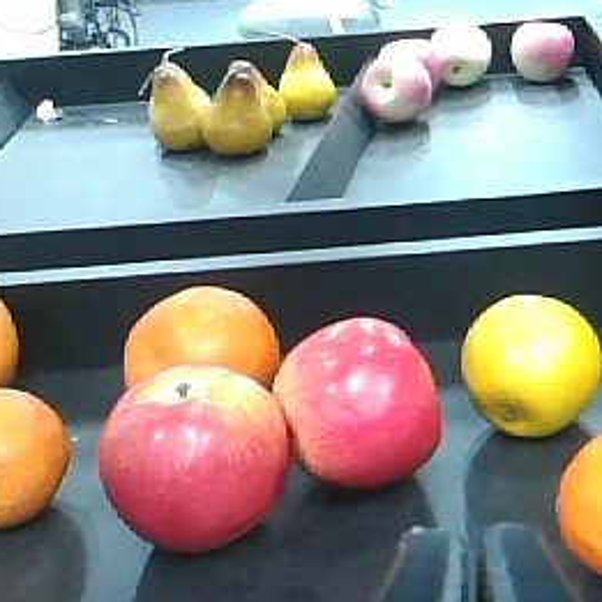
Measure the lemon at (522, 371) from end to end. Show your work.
Physical span ~ 8.4 cm
Edges: (480, 414), (580, 314)
Apparent span = sqrt((580 - 480)**2 + (414 - 314)**2) = 141 px
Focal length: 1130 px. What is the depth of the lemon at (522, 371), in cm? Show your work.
Depth = focal length * physical span / apparent span = 1130 * 8.4 / 141 = 67.3 cm
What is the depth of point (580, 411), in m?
0.68
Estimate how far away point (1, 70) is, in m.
1.52
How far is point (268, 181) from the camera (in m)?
1.21
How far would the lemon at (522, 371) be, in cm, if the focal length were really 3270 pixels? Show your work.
Depth = focal length * physical span / apparent span = 3270 * 8.4 / 141 = 194.8 cm
